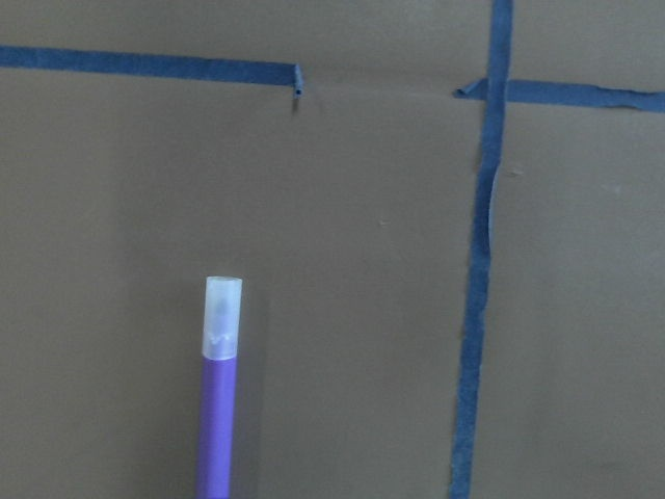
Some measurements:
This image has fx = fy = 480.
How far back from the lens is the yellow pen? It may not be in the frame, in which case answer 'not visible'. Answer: not visible
How far does point (58, 145) lie from the point of view of this shot? Answer: Roughly 20.6 centimetres
Less than 30 centimetres from the camera: is that where point (594, 369) is? Answer: Yes
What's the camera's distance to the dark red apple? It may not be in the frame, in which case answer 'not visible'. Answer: not visible
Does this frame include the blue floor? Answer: No
